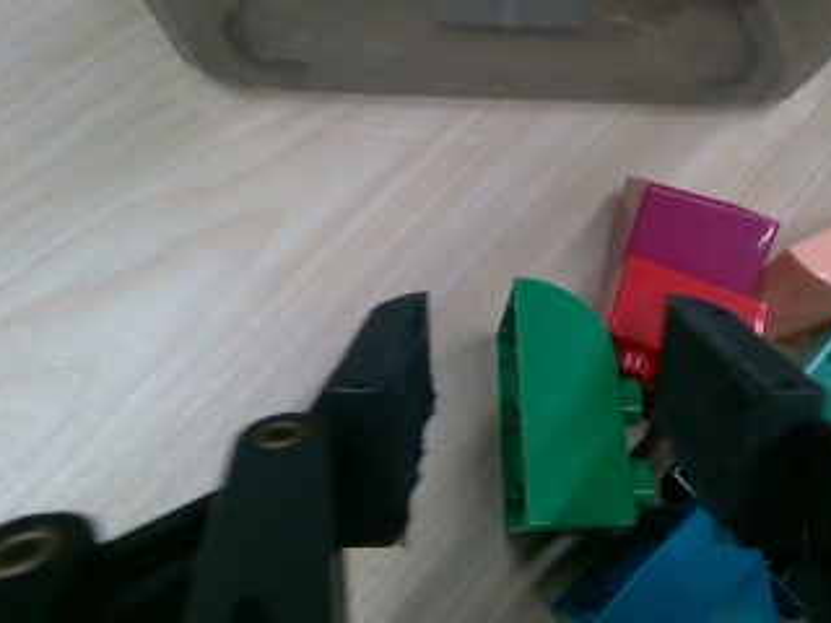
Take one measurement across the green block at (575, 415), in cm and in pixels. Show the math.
True size ≈ 4.4 cm
Edges: (570, 295), (580, 528)
Size in the image = √((580 − 570)² + (528 − 295)²) = 233 px
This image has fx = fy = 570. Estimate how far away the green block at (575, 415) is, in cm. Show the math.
Distance = focal length × true size ÷ size in the image = 570 × 4.4 ÷ 233 = 10.8 cm
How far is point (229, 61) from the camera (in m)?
0.165
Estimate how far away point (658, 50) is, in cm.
18.8
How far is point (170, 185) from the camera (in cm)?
15.0
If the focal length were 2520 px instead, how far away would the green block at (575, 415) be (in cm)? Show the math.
Distance = focal length × true size ÷ size in the image = 2520 × 4.4 ÷ 233 = 47.6 cm
